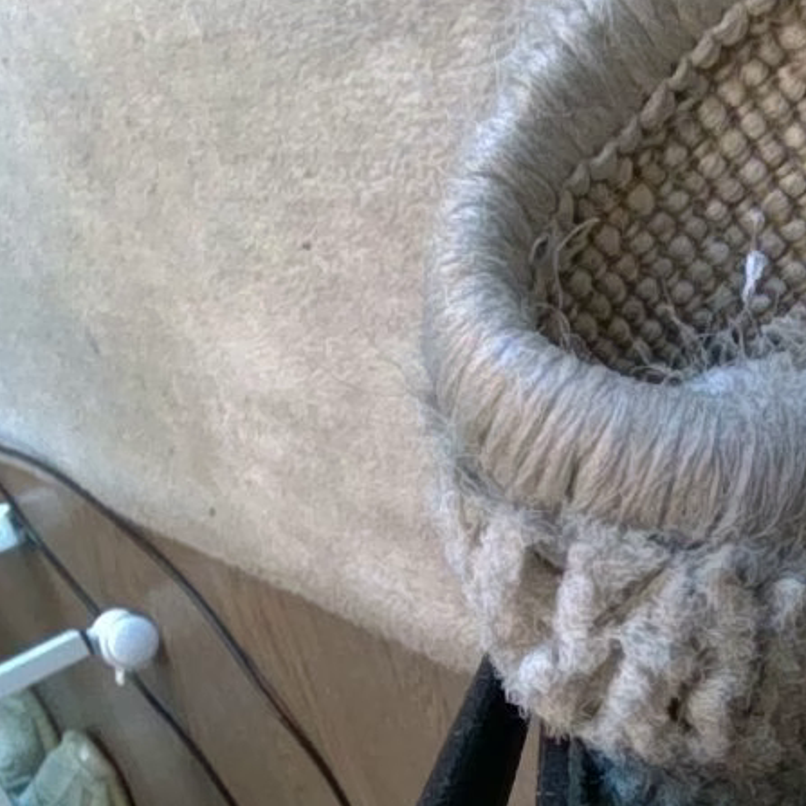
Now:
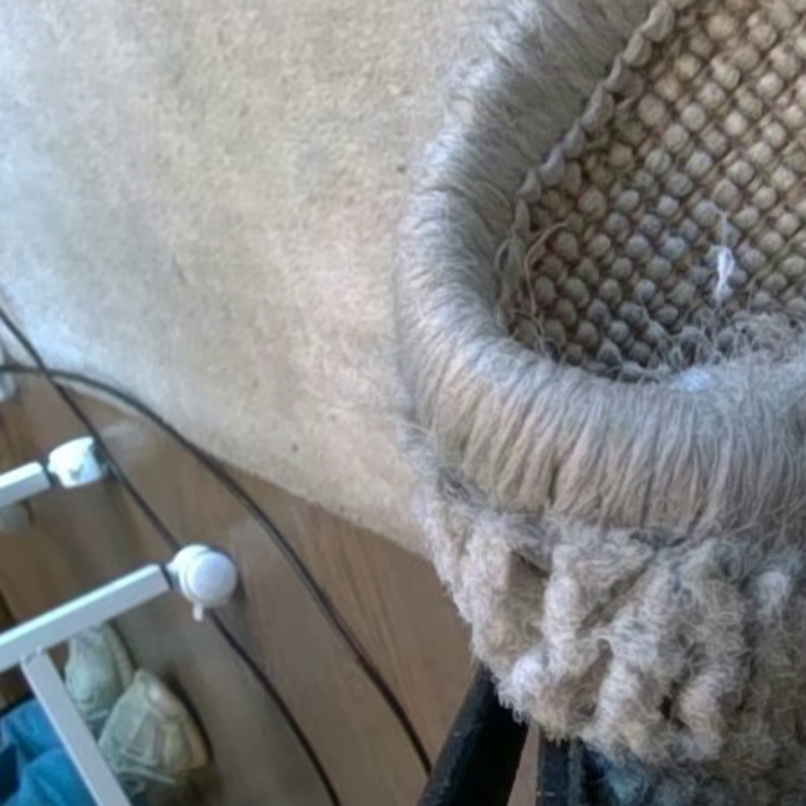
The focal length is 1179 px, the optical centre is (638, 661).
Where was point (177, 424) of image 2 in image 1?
[94, 490]
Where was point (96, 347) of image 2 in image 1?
[11, 415]
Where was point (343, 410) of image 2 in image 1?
[258, 475]
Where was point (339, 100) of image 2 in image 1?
[245, 180]
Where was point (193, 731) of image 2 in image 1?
[120, 793]
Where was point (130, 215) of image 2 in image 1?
[43, 287]
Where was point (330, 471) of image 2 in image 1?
[248, 534]
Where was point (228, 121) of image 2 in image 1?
[137, 199]
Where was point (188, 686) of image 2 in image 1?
[113, 747]
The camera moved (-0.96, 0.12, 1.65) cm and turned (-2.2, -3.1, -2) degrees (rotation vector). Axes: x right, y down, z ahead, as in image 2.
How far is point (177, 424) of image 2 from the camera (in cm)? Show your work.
Match in image 1: (94, 490)
Lens distortion: small
With the camera's turn undone = (94, 490) rotated by (2.2, 3.1, 2) degrees = (173, 430)
Disparity in y = 430 - 424 = 6 px, too small to triangulate
Estimated depth: about 83.7 cm
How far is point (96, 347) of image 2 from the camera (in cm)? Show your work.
Match in image 1: (11, 415)
Lens distortion: small
With the camera's turn undone = (11, 415) rotated by (2.2, 3.1, 2) degrees = (95, 354)
Disparity in y = 354 - 347 = 7 px, too small to triangulate
Estimated depth: about 91.6 cm
